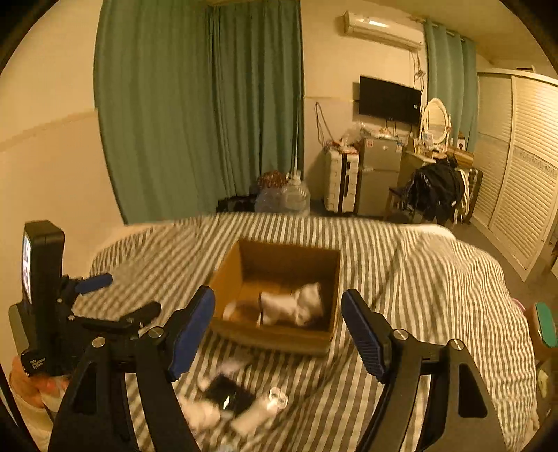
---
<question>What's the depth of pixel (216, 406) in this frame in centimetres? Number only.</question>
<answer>25.2</answer>
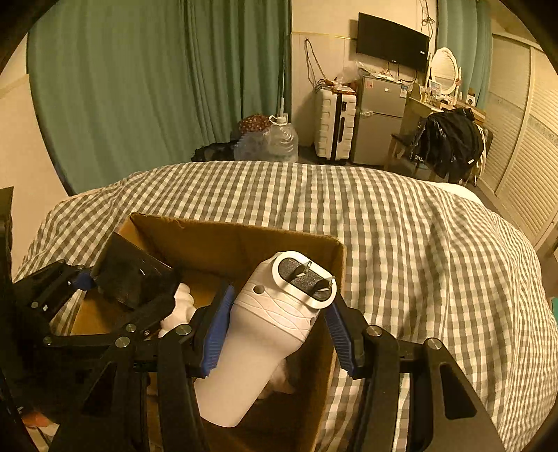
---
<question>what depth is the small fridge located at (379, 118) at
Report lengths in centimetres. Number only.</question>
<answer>140.5</answer>
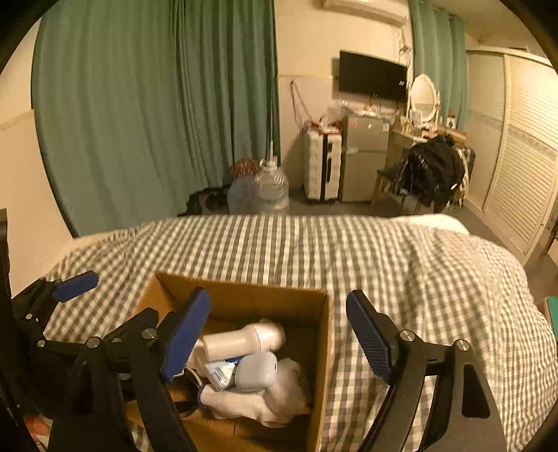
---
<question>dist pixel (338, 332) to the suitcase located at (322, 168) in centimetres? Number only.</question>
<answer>158.8</answer>
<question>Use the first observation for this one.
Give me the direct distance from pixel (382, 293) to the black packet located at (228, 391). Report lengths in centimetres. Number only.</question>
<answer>34.1</answer>
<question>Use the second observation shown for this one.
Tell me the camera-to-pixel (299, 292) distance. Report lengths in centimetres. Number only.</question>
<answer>9.4</answer>
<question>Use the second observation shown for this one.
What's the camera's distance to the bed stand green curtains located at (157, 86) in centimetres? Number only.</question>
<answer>102.9</answer>
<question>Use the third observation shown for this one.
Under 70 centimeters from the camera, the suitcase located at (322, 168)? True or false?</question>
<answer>false</answer>
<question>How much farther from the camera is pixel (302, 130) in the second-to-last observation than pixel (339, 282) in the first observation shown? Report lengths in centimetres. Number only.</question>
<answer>157.6</answer>
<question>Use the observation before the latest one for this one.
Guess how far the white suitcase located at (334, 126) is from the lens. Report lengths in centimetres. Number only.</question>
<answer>147.1</answer>
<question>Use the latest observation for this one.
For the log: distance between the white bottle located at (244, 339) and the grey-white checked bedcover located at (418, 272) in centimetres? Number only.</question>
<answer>28.2</answer>
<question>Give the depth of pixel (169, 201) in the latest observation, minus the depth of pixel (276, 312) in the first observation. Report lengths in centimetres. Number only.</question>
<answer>116.5</answer>
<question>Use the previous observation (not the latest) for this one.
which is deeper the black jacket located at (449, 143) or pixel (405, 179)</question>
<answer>black jacket located at (449, 143)</answer>
